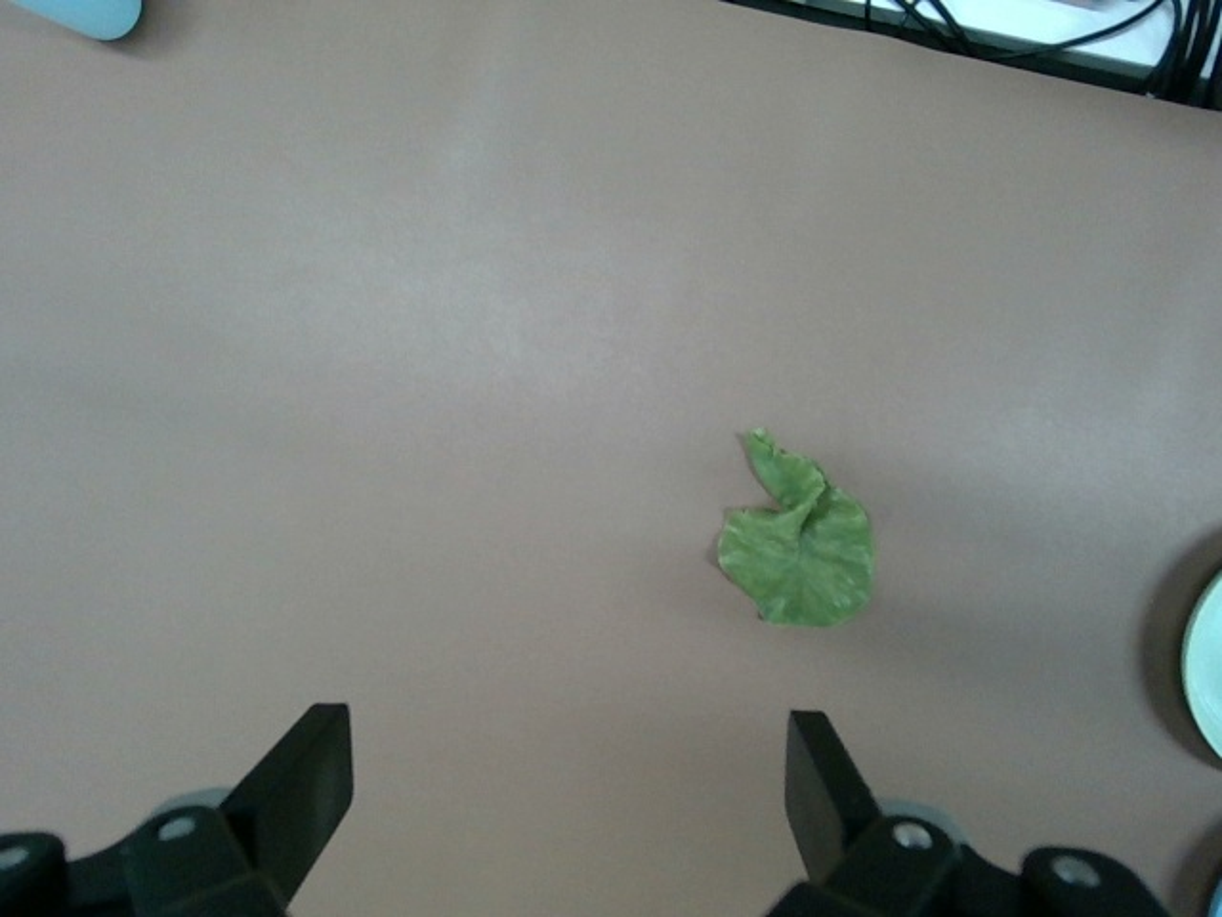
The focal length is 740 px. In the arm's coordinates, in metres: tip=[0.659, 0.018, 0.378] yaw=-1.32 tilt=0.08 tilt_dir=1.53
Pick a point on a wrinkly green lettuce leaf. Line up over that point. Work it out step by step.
Wrinkly green lettuce leaf: at (799, 558)
Going straight down, the gripper lands at: (645, 516)
Error right in the picture: about 0.111 m
Error up in the picture: about -0.030 m
Picture right, in the arm's axes = (cos(yaw), sin(yaw)) = (cos(-1.32), sin(-1.32)) = (0.248, -0.969)
Picture up, in the arm's axes = (-sin(yaw), cos(yaw)) = (0.969, 0.248)
Move = error right * picture right + error up * picture up = 0.111 * (0.248, -0.969) + (-0.030) * (0.969, 0.248) = (-0.002, -0.115) m
New position = tip + move = (0.659, 0.018) + (-0.002, -0.115) = (0.657, -0.097) m
Length of the move = sqrt((-0.002)^2 + (-0.115)^2) = 0.115 m
Lined up already (within 0.02 m)? 0.115 >= 0.02, so no
